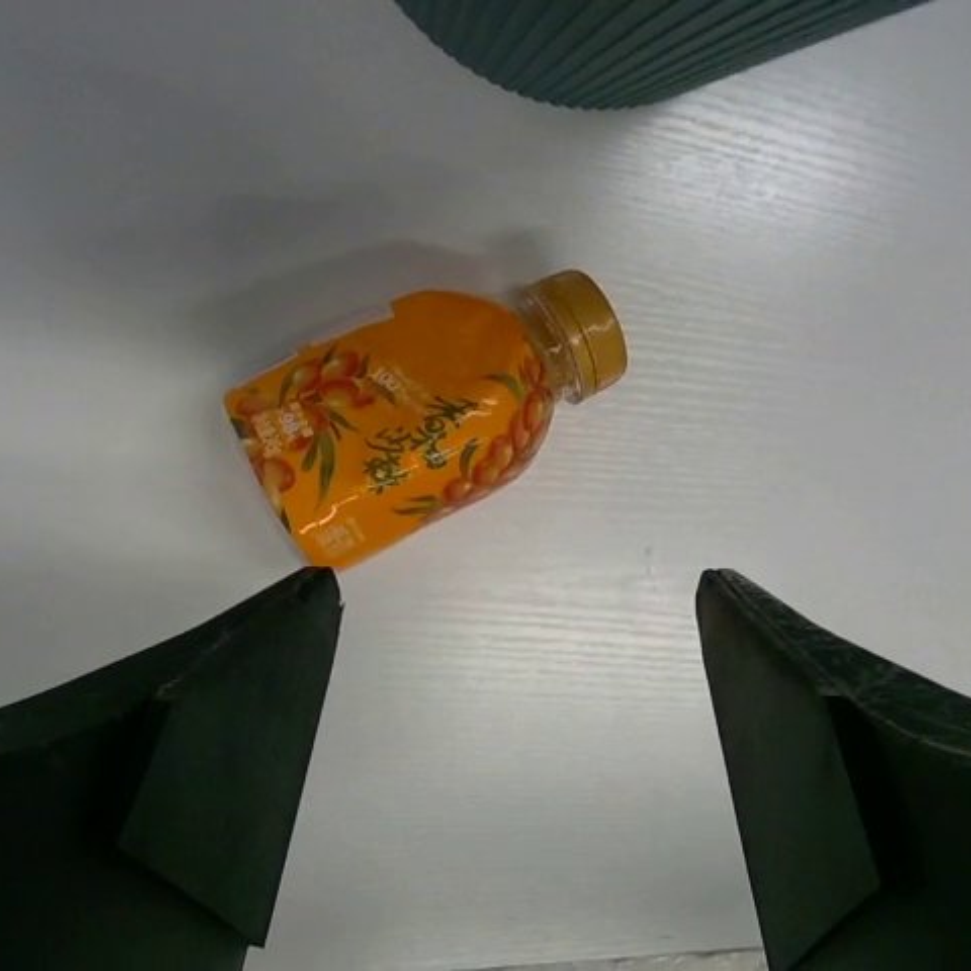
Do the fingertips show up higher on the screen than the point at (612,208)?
no
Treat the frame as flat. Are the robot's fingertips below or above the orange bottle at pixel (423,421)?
below
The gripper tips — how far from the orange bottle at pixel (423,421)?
3.2 inches
